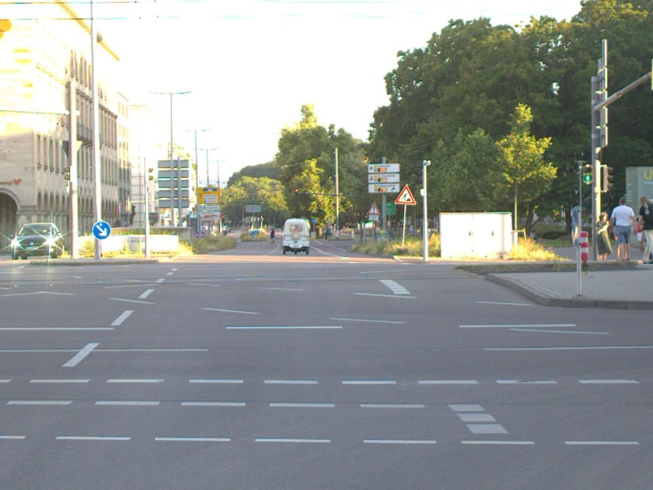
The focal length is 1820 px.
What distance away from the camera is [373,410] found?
1439cm

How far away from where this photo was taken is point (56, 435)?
12559mm

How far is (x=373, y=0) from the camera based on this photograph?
1418 inches

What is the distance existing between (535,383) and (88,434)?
17.3ft

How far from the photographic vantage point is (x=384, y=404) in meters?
14.8

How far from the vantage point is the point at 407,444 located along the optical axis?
1238 centimetres

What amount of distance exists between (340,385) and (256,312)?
389 inches

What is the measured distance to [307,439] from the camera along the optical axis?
12501 mm

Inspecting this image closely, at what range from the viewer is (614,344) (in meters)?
20.3

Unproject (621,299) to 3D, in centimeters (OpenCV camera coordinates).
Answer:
(418, 77, 2587)

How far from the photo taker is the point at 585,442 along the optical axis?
41.3 feet

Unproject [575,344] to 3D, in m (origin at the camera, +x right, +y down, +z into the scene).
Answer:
(2.78, 1.10, 20.36)

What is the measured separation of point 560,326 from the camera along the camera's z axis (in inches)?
896

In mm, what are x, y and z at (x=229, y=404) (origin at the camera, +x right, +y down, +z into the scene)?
(-781, 1276, 14592)

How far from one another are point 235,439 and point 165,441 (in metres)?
0.48

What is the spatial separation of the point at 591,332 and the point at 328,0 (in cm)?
1574
